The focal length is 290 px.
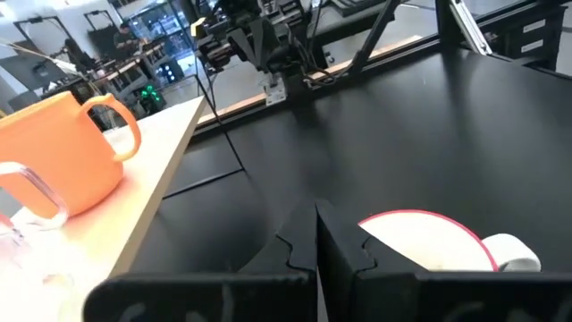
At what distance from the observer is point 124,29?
426.9 centimetres

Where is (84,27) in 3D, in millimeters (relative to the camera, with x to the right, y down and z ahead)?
(-2907, -1951, 4078)

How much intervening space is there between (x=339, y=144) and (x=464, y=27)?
39.0cm

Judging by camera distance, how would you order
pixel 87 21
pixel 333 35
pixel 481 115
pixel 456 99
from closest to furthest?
pixel 481 115 < pixel 456 99 < pixel 333 35 < pixel 87 21

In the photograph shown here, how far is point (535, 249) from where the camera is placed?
0.23 metres

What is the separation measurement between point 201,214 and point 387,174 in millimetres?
284

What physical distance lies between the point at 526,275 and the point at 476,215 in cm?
28.6

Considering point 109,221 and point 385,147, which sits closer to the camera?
point 109,221

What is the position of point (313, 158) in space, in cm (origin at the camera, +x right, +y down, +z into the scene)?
(4.0, -0.9, 47.0)

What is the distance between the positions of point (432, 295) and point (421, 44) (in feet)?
2.54

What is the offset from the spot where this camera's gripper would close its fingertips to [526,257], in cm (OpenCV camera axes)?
(11.1, 2.8, 3.5)

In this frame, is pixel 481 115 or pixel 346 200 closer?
pixel 346 200

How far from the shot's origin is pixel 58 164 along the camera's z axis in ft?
0.75

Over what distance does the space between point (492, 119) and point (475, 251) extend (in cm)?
32.0

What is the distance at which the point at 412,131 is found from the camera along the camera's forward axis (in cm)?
43.1

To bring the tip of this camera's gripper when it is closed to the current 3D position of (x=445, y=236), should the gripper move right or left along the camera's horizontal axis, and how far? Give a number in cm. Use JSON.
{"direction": "right", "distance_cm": 7.4}

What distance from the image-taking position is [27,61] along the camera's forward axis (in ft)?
12.43

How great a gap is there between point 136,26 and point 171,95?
3.634 ft

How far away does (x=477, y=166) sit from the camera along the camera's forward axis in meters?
0.33

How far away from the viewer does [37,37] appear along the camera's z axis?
3917mm

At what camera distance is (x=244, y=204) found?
0.44 meters

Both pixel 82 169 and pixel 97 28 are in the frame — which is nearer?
pixel 82 169

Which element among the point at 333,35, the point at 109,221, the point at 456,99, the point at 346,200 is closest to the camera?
the point at 109,221

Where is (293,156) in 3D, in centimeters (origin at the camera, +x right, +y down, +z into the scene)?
(0.9, -1.4, 49.7)

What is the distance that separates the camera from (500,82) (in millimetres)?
449

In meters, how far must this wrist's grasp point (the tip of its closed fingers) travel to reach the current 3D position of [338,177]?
0.30

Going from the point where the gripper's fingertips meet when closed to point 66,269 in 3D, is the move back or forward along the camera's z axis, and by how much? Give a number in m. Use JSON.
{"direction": "forward", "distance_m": 0.085}
